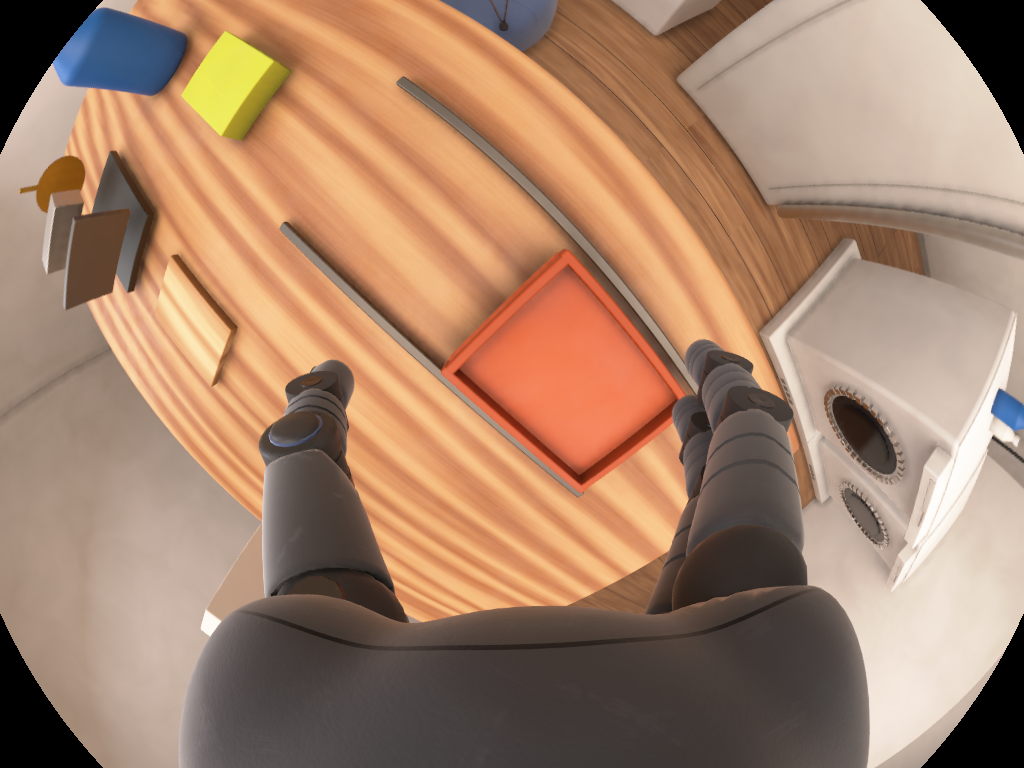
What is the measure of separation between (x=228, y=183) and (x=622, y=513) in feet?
1.982

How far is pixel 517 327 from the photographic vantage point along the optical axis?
267 mm

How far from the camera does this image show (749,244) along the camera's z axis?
100.0 centimetres

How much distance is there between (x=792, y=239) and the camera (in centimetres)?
97.0

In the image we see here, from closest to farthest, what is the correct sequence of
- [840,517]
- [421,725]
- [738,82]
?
1. [421,725]
2. [738,82]
3. [840,517]

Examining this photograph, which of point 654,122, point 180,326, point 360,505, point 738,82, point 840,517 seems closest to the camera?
point 360,505

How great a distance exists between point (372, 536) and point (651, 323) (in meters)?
0.277

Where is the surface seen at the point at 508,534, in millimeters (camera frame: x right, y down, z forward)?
(-4, 192, 403)

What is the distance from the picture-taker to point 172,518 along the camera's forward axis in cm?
103.8

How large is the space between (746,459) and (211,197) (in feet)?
1.563

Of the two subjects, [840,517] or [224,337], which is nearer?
[224,337]

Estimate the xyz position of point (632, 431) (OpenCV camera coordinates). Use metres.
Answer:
(0.115, 0.045, 0.306)

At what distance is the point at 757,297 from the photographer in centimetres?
108.3

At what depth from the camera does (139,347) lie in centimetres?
29.8

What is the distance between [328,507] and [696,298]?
1.060ft

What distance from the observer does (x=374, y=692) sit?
0.020 metres

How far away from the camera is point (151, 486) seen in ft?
3.327

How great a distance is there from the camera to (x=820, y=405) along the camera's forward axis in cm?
105.4

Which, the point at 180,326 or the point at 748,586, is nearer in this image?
the point at 748,586

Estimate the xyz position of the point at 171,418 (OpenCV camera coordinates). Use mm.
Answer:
(-554, 56, 348)

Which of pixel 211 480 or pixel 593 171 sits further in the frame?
pixel 211 480

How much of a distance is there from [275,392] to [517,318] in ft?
0.953

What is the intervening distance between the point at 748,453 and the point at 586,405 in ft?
0.771
